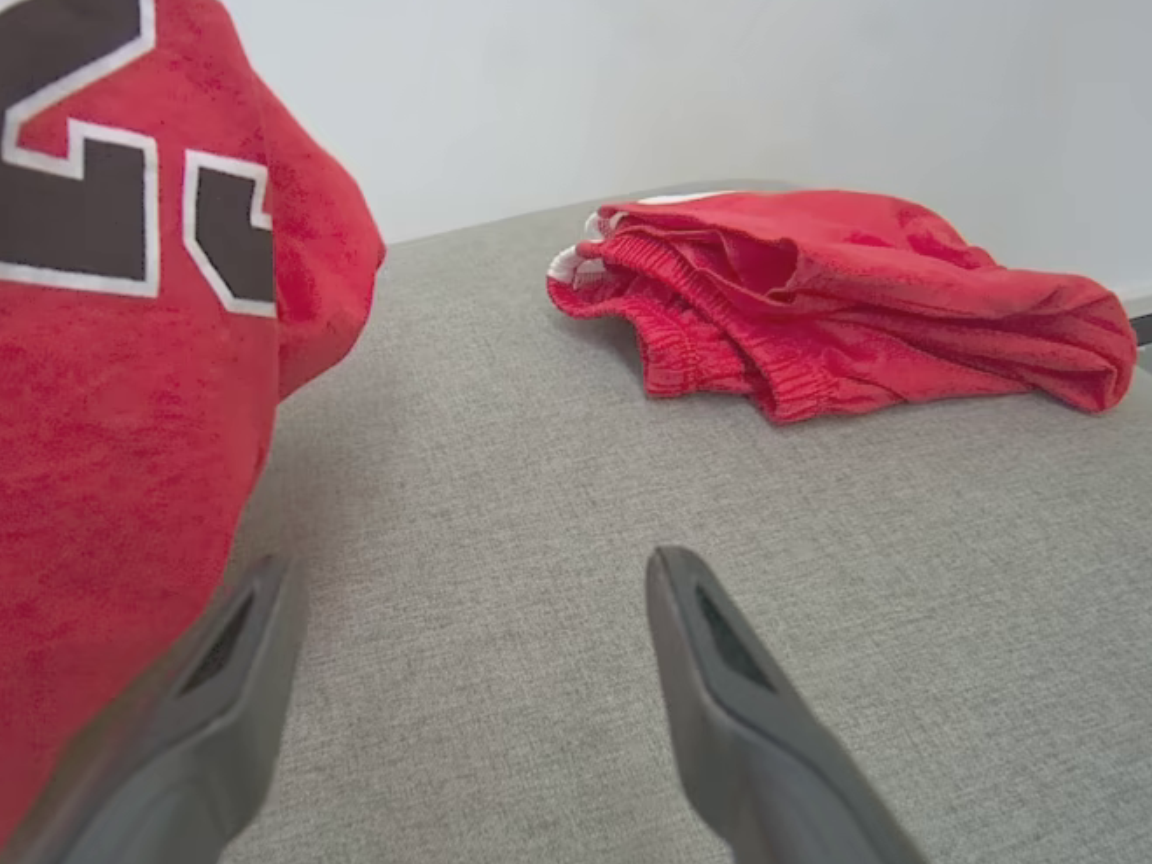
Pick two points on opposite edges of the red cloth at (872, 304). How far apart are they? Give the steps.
True size ≈ 19.0 cm
Endpoints: (565, 312), (1116, 299)
Size in pixels = sqrt((1116 - 565)^2 + (312 - 299)^2) = 551 px
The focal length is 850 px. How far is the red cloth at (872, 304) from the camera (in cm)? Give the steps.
Depth = focal length * true size / size in pixels = 850 * 19.0 / 551 = 29.3 cm
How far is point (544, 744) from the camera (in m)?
0.213
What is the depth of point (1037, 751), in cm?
20.2
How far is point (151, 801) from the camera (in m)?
0.073
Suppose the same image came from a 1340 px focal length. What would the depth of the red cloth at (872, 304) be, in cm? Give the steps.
Depth = focal length * true size / size in pixels = 1340 * 19.0 / 551 = 46.2 cm
